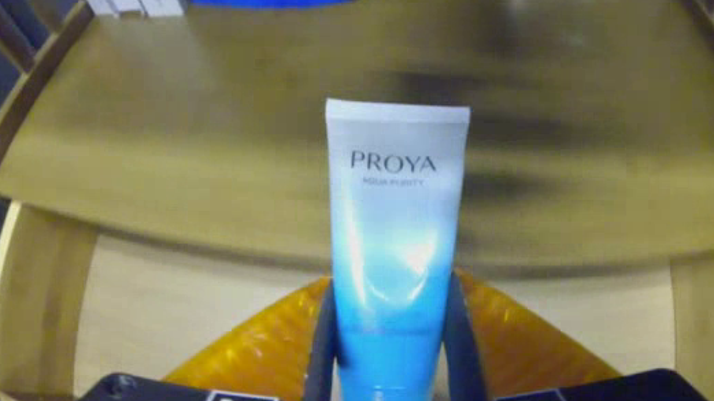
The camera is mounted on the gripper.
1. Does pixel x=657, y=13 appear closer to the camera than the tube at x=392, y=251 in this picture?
no
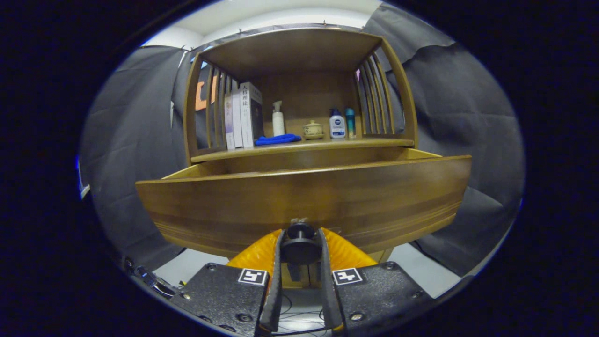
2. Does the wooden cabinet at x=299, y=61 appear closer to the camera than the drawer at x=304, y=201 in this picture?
no
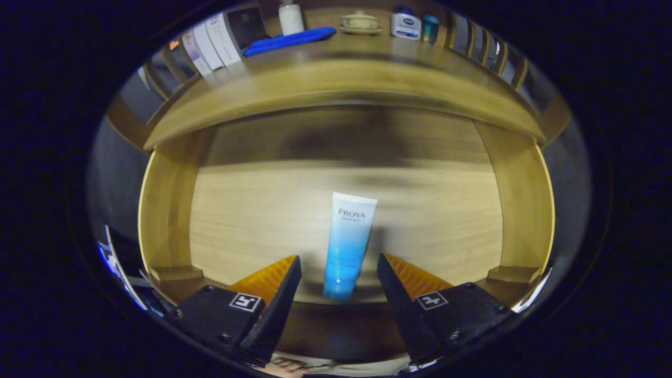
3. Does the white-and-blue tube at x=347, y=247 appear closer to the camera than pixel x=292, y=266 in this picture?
no
